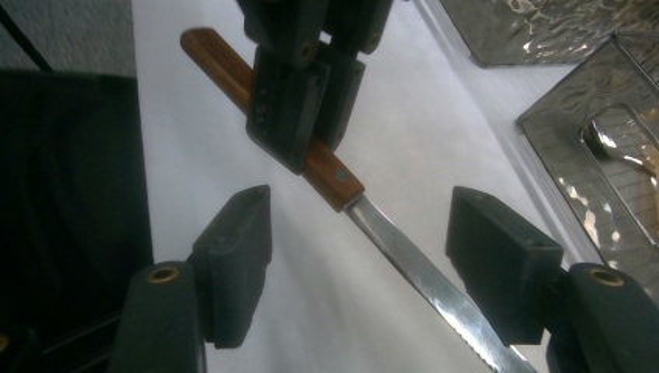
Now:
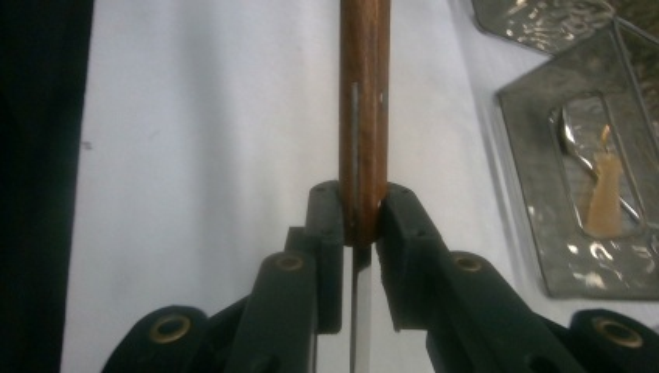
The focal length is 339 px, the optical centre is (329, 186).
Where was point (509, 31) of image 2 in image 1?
[511, 58]
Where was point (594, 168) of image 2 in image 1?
[645, 163]
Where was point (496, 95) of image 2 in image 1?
[517, 124]
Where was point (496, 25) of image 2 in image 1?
[497, 57]
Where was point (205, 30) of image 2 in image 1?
[235, 157]
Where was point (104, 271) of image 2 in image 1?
out of view
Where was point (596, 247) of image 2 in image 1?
out of view
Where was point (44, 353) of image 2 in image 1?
on the gripper
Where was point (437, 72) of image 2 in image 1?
[451, 121]
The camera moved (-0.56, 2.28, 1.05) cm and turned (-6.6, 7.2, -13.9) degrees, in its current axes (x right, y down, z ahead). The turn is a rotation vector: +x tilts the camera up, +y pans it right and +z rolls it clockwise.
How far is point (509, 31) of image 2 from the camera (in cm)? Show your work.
Same point in image 1: (511, 58)
Lens distortion: small
With the camera's turn undone = (511, 58) rotated by (6.6, -7.2, 13.9) degrees = (495, 64)
Shift in y = 64 - 31 = 33 px
Pixels from centre = 64 - 186 = -122 px
Depth = (focal length * move down - pixels from centre * move ahead) / shift = (339 * 2.28 - (-122) * 1.05) / 33 = (772.92 - (-128.1)) / 33 = 901.02 / 33 = 27.3 cm
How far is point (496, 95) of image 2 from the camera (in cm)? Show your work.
Same point in image 1: (517, 124)
Lens distortion: small
With the camera's turn undone = (517, 124) rotated by (6.6, -7.2, 13.9) degrees = (481, 129)
Shift in y = 129 - 95 = 34 px
Pixels from centre = 129 - 186 = -57 px
Depth = (focal length * move down - pixels from centre * move ahead) / shift = (339 * 2.28 - (-57) * 1.05) / 34 = (772.92 - (-59.85)) / 34 = 832.77 / 34 = 24.5 cm
